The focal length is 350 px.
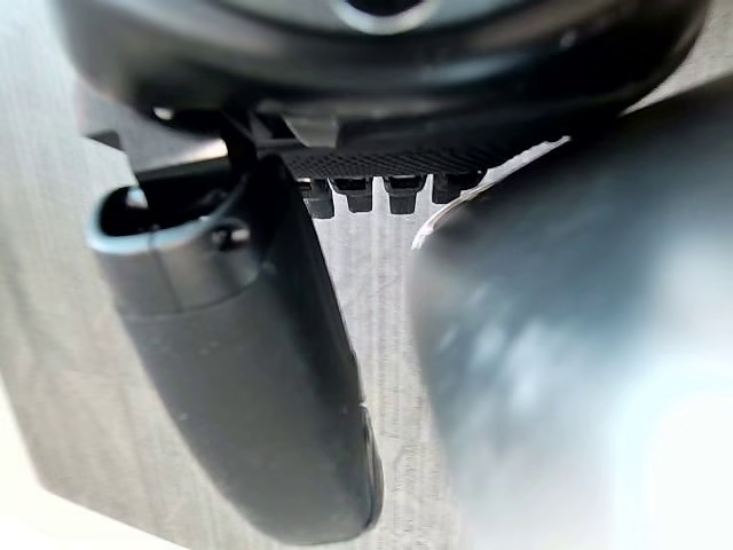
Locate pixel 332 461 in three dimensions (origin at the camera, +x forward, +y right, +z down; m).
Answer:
(0.079, -0.009, 0.041)

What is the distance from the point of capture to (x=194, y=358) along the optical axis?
0.059 meters

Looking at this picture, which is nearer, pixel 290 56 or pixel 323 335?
pixel 290 56

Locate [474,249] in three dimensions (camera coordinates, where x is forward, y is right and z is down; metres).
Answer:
(0.080, 0.023, -0.007)

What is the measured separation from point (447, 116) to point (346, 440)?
0.070 meters

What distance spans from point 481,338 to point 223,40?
0.061 metres

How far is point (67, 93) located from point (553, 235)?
1.247m

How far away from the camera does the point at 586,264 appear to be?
58 millimetres

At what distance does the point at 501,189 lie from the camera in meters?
0.084

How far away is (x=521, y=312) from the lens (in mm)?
61

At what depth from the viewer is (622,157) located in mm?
87

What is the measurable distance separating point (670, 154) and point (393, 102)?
68mm

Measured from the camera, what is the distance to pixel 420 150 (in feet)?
0.240

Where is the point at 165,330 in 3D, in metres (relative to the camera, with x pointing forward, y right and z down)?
(0.057, -0.033, 0.008)

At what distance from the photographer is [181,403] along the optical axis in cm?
6.5

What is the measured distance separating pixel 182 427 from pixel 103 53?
64mm

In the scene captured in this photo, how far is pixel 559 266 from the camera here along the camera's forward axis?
0.199ft

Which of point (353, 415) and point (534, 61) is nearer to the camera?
point (534, 61)

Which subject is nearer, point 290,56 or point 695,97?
point 290,56

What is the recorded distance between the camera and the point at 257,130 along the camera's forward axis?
6.0 centimetres

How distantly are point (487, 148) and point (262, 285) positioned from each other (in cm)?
5.3
